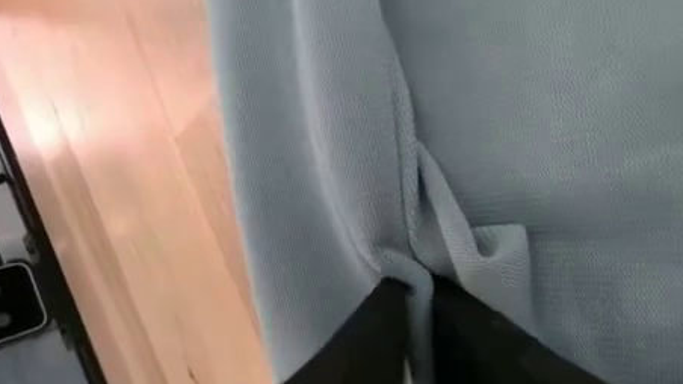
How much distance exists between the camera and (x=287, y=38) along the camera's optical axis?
11.7cm

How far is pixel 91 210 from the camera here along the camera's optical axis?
0.830ft

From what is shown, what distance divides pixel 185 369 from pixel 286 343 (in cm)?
12.2

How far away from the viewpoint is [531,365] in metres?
0.06

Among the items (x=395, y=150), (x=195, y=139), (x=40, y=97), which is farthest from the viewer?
(x=40, y=97)

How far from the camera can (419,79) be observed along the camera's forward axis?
102 millimetres

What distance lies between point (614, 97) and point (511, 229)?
0.03 metres

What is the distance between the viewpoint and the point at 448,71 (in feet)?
0.32

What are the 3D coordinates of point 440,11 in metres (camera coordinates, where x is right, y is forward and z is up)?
(0.020, 0.097, 0.035)

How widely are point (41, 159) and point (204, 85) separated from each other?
0.18 metres

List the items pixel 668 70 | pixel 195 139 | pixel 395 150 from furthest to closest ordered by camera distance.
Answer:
pixel 195 139
pixel 395 150
pixel 668 70

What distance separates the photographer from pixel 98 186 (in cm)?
24.0

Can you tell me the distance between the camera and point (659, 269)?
0.08 metres

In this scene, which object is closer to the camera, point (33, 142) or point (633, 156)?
point (633, 156)

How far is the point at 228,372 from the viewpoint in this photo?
0.19m

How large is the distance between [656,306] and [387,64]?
6.9cm

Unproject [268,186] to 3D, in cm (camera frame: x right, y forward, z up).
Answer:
(-1.7, 11.8, 0.1)

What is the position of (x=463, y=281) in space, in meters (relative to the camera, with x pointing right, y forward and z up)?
(0.024, 0.094, -0.018)

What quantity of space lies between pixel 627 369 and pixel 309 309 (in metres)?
0.07

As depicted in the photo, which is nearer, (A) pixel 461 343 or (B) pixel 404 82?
(A) pixel 461 343

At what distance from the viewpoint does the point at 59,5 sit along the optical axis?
8.87 inches

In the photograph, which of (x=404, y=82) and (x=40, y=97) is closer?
(x=404, y=82)

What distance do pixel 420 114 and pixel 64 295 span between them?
296 millimetres
